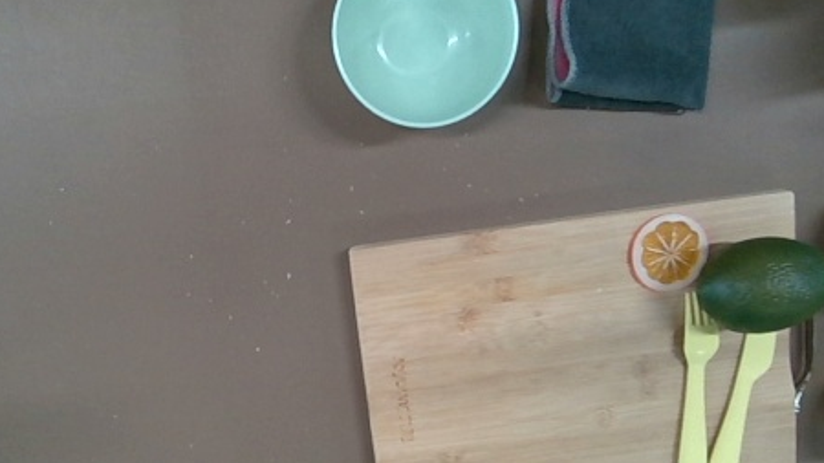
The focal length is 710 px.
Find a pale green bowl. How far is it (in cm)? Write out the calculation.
Pixel: (427, 15)
Edge pixels: (332, 31), (517, 31)
Size in pixels = 517 - 332 = 185 px
Real size ≈ 11.9 cm
Distance = focal length * real size / size in pixels = 710 * 11.9 / 185 = 45.7 cm
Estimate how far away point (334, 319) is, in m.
0.544
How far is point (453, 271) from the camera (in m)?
0.523
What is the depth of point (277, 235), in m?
0.532
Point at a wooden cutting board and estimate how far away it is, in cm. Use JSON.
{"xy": [524, 368], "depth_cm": 53.8}
